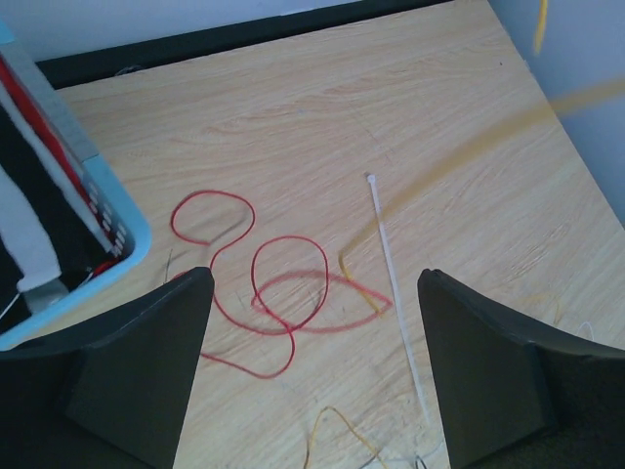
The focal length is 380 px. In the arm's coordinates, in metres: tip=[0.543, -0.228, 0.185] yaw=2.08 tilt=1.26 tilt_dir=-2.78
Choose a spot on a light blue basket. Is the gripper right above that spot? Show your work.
Light blue basket: at (124, 222)
Spot straight below the gripper: (212, 328)
Offset right in the picture ~ -0.070 m
Offset up in the picture ~ 0.046 m
Picture right, in the arm's axes = (cos(yaw), sin(yaw)) = (cos(2.08), sin(2.08)) = (-0.487, 0.873)
Picture up, in the arm's axes = (-sin(yaw), cos(yaw)) = (-0.873, -0.487)
Move = offset right * picture right + offset up * picture up = -0.070 * (-0.487, 0.873) + 0.046 * (-0.873, -0.487) = (-0.006, -0.084) m
Goal = tip + move = (0.543, -0.228) + (-0.006, -0.084) = (0.537, -0.312) m
Length of the move = sqrt((-0.006)**2 + (-0.084)**2) = 0.084 m
Lined up (within 0.02 m)? 0.084 >= 0.02, so no
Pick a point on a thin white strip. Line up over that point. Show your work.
Thin white strip: at (369, 176)
Spot straight below the gripper: (212, 328)
Offset right in the picture ~ 0.148 m
Offset up in the picture ~ 0.162 m
Picture right, in the arm's axes = (cos(yaw), sin(yaw)) = (cos(2.08), sin(2.08)) = (-0.487, 0.873)
Picture up, in the arm's axes = (-sin(yaw), cos(yaw)) = (-0.873, -0.487)
Move = offset right * picture right + offset up * picture up = 0.148 * (-0.487, 0.873) + 0.162 * (-0.873, -0.487) = (-0.214, 0.050) m
Goal = tip + move = (0.543, -0.228) + (-0.214, 0.050) = (0.329, -0.178) m
Length of the move = sqrt((-0.214)**2 + 0.050**2) = 0.220 m
Lined up to begin with (within 0.02 m)? 0.220 >= 0.02, so no
